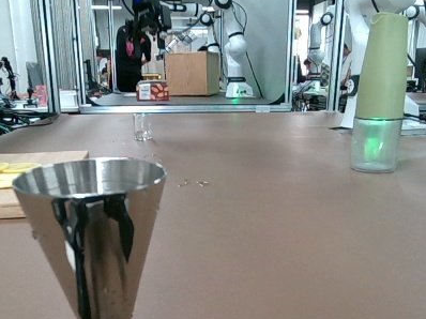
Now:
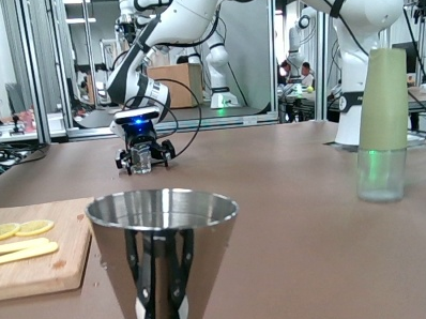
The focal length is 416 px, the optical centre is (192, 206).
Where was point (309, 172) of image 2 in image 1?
[308, 148]
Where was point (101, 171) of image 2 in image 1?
[102, 136]
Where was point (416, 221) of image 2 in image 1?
[404, 187]
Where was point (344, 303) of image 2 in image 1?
[310, 241]
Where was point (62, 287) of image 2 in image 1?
hidden
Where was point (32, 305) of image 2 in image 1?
[4, 224]
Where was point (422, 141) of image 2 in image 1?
out of view
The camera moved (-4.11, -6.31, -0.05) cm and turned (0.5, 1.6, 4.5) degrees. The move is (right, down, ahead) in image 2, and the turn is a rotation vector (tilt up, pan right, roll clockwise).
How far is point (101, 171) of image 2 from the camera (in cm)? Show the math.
Match in image 1: (102, 136)
Lens distortion: small
Without the rotation = (102, 136) rotated by (-0.5, -1.6, -4.5) degrees = (85, 147)
Parallax in y = 147 - 171 = -24 px
Pixels from centre = 147 - 206 = -59 px
Depth = (focal length × move down - pixels from centre × move ahead) / parallax = (416 × (-6.31) - (-59) × (-0.05)) / (-24) = (-2624.96 - 2.95) / (-24) = -2627.91 / (-24) = 109.5 cm
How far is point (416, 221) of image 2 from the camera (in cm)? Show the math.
Match in image 1: (404, 187)
Lens distortion: small
Without the rotation = (404, 187) rotated by (-0.5, -1.6, -4.5) degrees = (388, 175)
Parallax in y = 175 - 221 = -46 px
Pixels from centre = 175 - 206 = -31 px
Depth = (focal length × move down - pixels from centre × move ahead) / parallax = (416 × (-6.31) - (-31) × (-0.05)) / (-46) = (-2624.96 - 1.55) / (-46) = -2626.51 / (-46) = 57.1 cm
